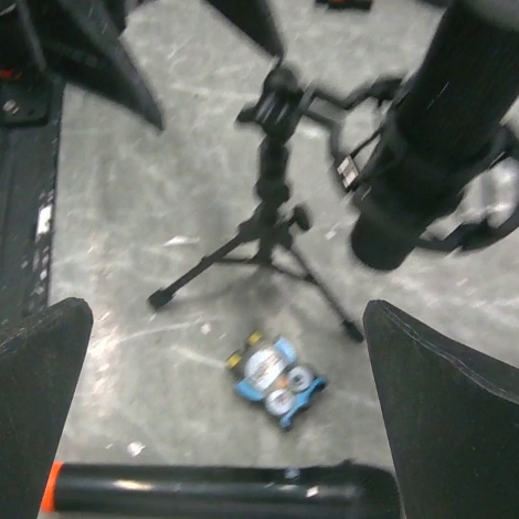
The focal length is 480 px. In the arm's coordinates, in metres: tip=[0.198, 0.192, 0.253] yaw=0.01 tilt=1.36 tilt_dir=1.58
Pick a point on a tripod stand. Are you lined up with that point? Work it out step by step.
Tripod stand: at (273, 113)
Going straight down, the gripper lands at: (234, 426)
Gap right in the picture ≈ 0.021 m
Gap up in the picture ≈ 0.113 m
Picture right, in the arm's axes = (cos(yaw), sin(yaw)) = (cos(0.01), sin(0.01)) = (1.000, 0.010)
Picture up, in the arm's axes = (-sin(yaw), cos(yaw)) = (-0.010, 1.000)
Move = gap right * picture right + gap up * picture up = 0.021 * (1.000, 0.010) + 0.113 * (-0.010, 1.000) = (0.020, 0.113) m
New position = tip + move = (0.198, 0.192) + (0.020, 0.113) = (0.218, 0.305) m
Length of the move = sqrt(0.020^2 + 0.113^2) = 0.115 m
Lined up (within 0.02 m)? 0.115 >= 0.02, so no
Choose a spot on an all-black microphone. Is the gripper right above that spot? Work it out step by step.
All-black microphone: at (500, 28)
Going straight down, the gripper lands at: (234, 426)
Gap right in the picture ≈ 0.091 m
Gap up in the picture ≈ 0.083 m
Picture right, in the arm's axes = (cos(yaw), sin(yaw)) = (cos(0.01), sin(0.01)) = (1.000, 0.010)
Picture up, in the arm's axes = (-sin(yaw), cos(yaw)) = (-0.010, 1.000)
Move = gap right * picture right + gap up * picture up = 0.091 * (1.000, 0.010) + 0.083 * (-0.010, 1.000) = (0.090, 0.084) m
New position = tip + move = (0.198, 0.192) + (0.090, 0.084) = (0.288, 0.276) m
Length of the move = sqrt(0.090^2 + 0.084^2) = 0.123 m
Lined up (within 0.02 m)? 0.123 >= 0.02, so no
